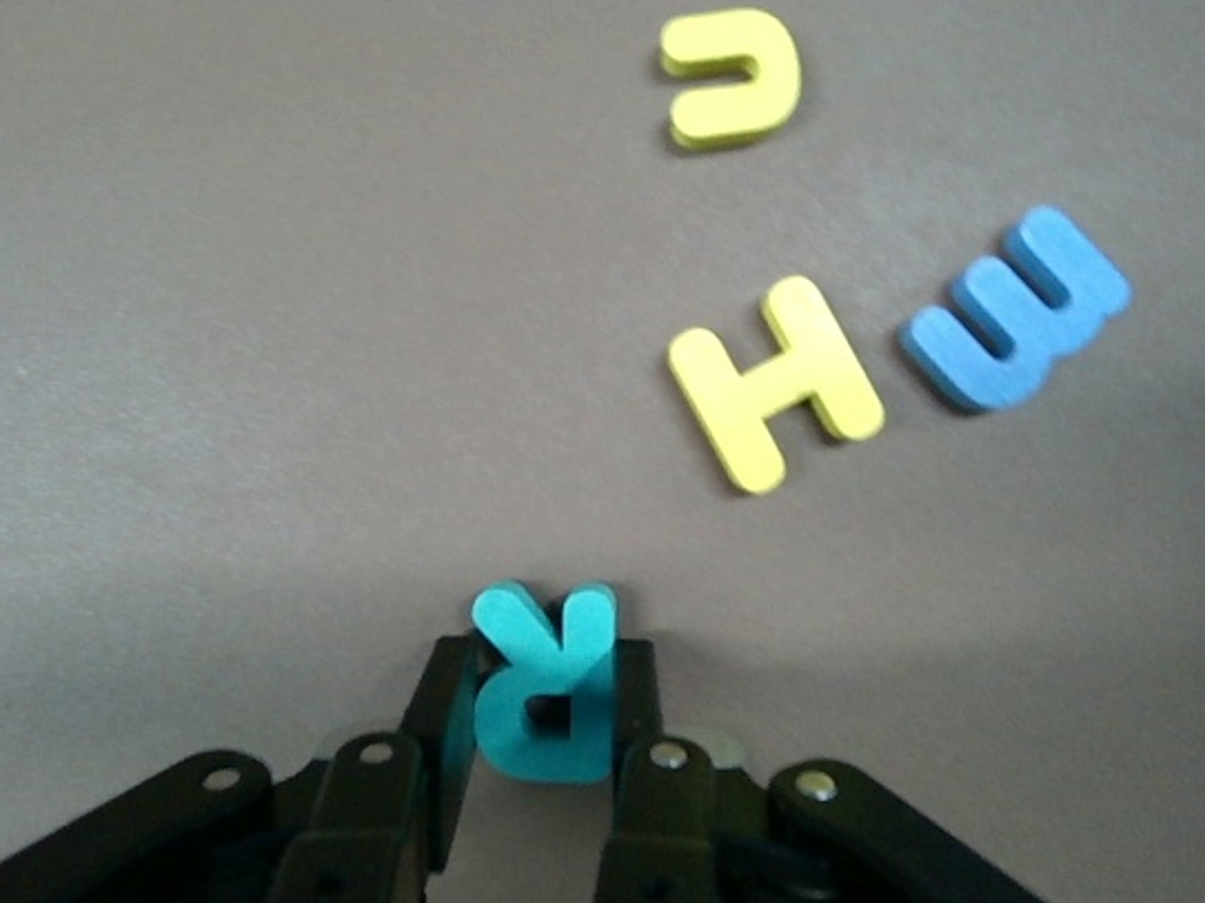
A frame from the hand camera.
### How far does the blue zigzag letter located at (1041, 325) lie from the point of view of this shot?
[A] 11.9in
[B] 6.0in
[B]

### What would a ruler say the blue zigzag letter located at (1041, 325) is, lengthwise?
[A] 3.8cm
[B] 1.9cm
[A]

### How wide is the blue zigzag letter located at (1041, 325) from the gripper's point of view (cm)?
2.2cm

